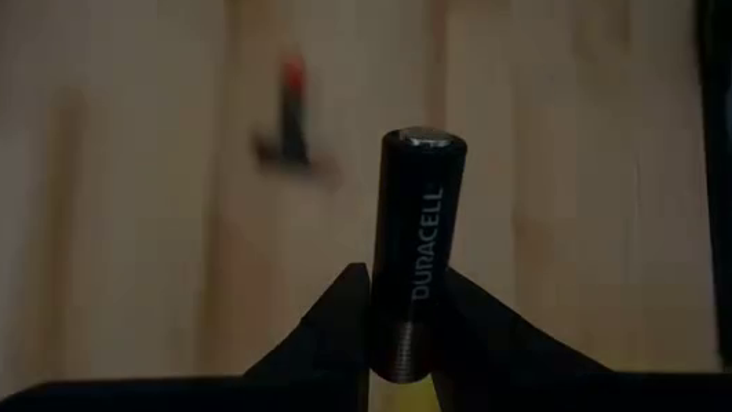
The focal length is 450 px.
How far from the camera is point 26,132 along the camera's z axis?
0.233 m

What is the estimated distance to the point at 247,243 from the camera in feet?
0.815

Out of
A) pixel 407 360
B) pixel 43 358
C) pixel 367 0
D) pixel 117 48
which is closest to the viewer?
pixel 407 360

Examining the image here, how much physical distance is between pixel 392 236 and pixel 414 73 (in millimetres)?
222

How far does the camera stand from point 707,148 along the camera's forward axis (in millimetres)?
321

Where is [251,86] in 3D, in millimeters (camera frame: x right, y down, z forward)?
(-68, -70, 261)

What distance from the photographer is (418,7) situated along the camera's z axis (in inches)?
11.40

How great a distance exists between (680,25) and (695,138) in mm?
86

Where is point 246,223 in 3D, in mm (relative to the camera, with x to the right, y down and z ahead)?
(-68, 10, 250)

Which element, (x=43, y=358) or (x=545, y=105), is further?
(x=545, y=105)

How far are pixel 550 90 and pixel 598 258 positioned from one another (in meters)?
0.116

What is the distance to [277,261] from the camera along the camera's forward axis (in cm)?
25.0

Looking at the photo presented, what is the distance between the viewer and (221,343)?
238mm

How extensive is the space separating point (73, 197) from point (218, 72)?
0.343 ft

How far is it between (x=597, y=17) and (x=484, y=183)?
154 millimetres

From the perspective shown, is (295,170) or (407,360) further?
(295,170)

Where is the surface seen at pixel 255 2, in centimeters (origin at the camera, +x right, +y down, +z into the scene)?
(-6.7, -12.4, 26.9)

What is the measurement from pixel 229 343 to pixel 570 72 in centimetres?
27.8

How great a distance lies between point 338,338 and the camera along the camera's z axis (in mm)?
67

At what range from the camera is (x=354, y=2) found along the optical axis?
0.281 meters

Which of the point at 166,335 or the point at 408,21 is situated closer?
the point at 166,335

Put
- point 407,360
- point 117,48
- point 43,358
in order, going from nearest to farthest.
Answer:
point 407,360
point 43,358
point 117,48

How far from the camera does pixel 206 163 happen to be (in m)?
0.250
